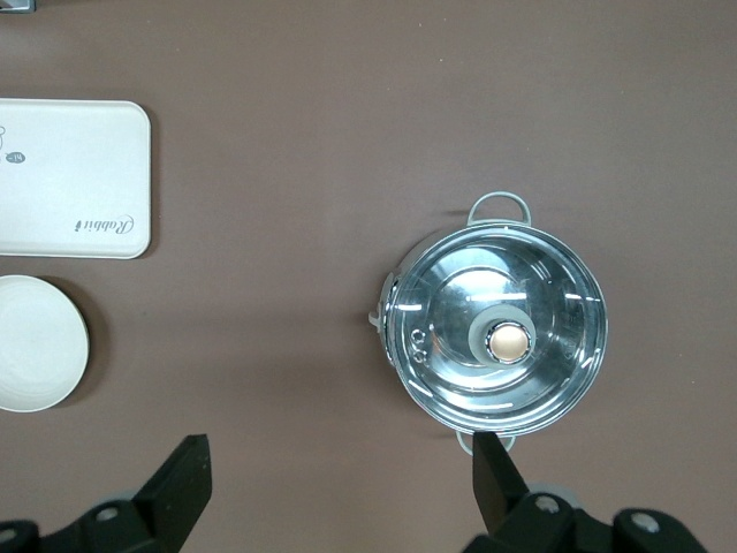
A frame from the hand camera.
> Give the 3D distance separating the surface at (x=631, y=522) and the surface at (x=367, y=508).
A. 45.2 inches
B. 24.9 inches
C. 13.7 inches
B. 24.9 inches
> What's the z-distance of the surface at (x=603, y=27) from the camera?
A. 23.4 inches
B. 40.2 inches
A. 23.4 inches
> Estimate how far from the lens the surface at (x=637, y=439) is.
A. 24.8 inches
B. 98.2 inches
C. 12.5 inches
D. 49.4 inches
A. 24.8 inches
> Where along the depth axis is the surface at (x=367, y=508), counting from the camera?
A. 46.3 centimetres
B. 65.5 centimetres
B. 65.5 centimetres
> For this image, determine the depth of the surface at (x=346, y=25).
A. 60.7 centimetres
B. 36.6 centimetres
A. 60.7 centimetres
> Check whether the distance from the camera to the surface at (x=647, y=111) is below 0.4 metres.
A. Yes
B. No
B. No
